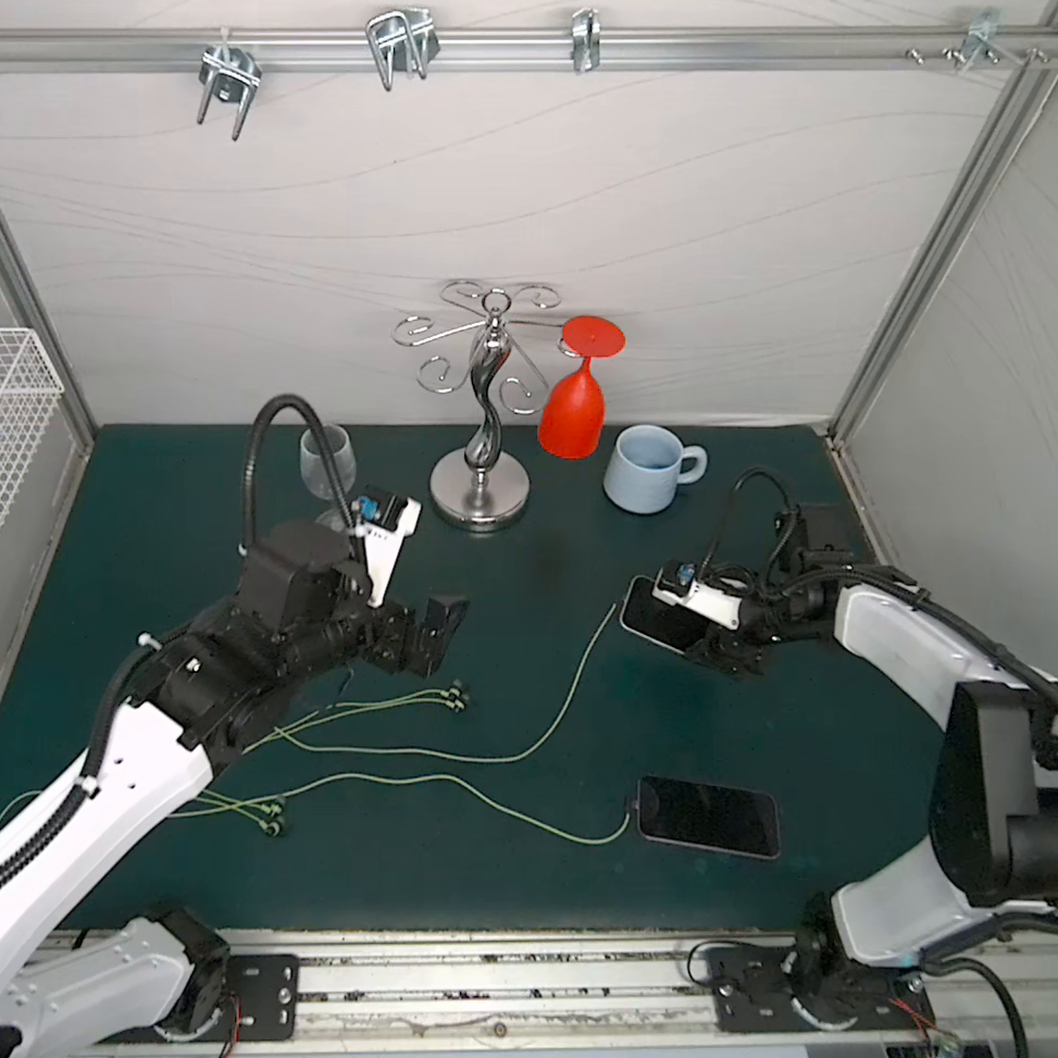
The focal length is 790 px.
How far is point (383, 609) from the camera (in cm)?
64.3
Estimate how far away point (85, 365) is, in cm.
115.9
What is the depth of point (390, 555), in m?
0.644
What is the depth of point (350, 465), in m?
1.015
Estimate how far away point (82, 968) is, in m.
0.553
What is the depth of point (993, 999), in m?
0.718
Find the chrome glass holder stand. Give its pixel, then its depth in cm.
(485, 489), 115.8 cm
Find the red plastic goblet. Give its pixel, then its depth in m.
(573, 408), 0.993 m
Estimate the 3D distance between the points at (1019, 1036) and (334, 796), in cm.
67.6
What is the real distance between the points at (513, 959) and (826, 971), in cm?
28.4
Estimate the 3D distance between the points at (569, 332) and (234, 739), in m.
0.620
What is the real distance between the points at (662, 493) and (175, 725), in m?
0.821
